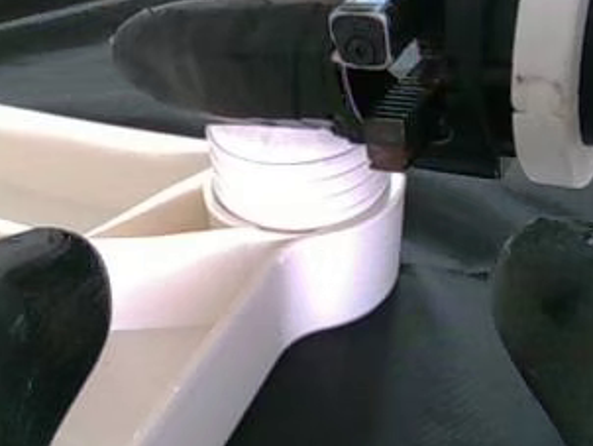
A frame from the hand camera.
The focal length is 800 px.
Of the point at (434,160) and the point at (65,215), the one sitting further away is the point at (65,215).
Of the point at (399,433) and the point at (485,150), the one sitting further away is the point at (399,433).
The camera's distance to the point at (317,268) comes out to 0.203 m.
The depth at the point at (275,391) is 0.198 m.
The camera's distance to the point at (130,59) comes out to 0.187 m.
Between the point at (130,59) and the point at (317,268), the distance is 0.069 m.
